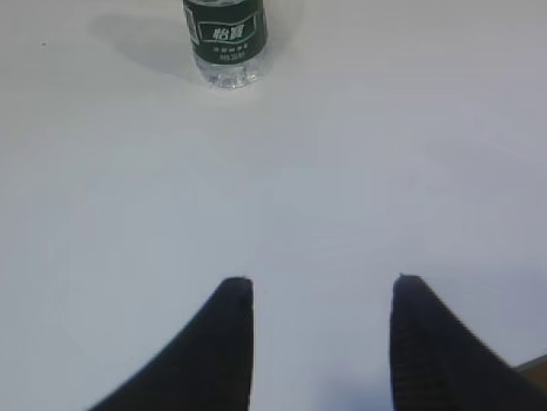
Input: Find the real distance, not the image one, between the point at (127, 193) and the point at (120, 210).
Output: 0.6 inches
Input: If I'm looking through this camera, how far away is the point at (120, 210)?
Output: 15.7 inches
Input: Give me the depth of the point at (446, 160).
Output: 16.1 inches
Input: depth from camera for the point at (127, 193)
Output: 16.1 inches
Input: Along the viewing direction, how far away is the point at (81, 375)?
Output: 13.3 inches
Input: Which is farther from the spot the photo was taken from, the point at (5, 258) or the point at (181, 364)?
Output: The point at (5, 258)
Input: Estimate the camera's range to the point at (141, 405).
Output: 3.0 inches
